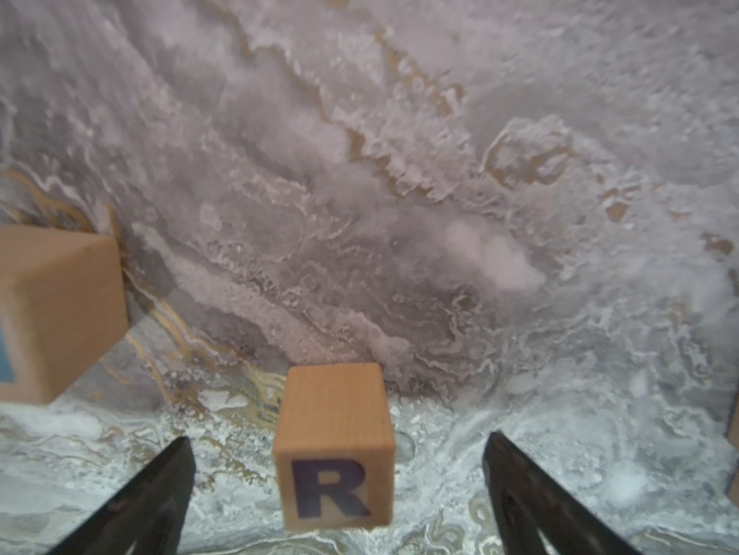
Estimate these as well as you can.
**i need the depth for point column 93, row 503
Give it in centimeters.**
Approximately 11.4 cm.

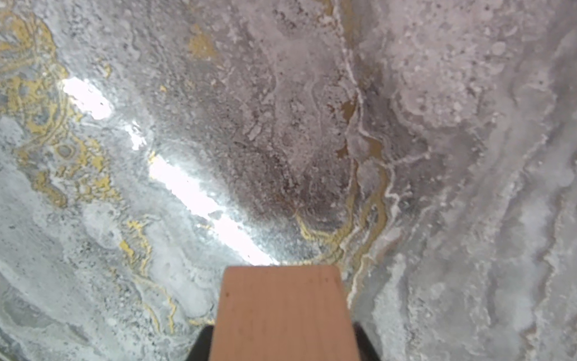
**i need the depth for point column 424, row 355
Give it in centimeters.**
Approximately 15.6 cm.

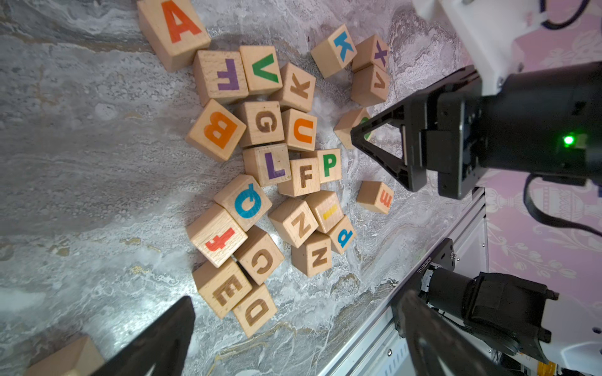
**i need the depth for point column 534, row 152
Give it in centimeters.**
Approximately 11.5 cm.

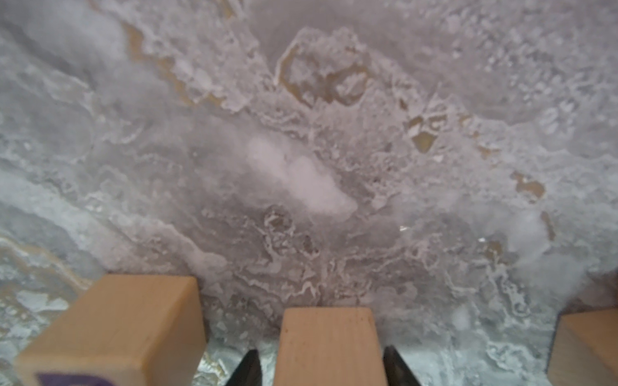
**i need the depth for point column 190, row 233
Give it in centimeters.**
Approximately 8.4 cm.

